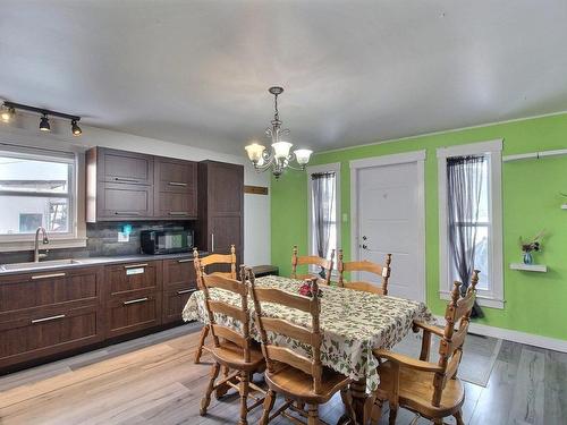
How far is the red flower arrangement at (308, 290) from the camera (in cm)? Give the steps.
Opposite edges: (298, 288), (323, 294)
Real size ≈ 17.8 cm
Size in pixels = √((323 − 298)² + (294 − 288)²) = 26 px
Focal length ≈ 310 px
Depth = focal length × real size ÷ size in pixels = 310 × 17.8 ÷ 26 = 212.2 cm
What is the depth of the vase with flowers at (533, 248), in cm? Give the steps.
Opposite edges: (543, 232), (523, 263)
Real size ≈ 37.3 cm
Size in pixels = √((543 − 523)² + (263 − 232)²) = 37 px
Depth = focal length × real size ÷ size in pixels = 310 × 37.3 ÷ 37 = 312.5 cm
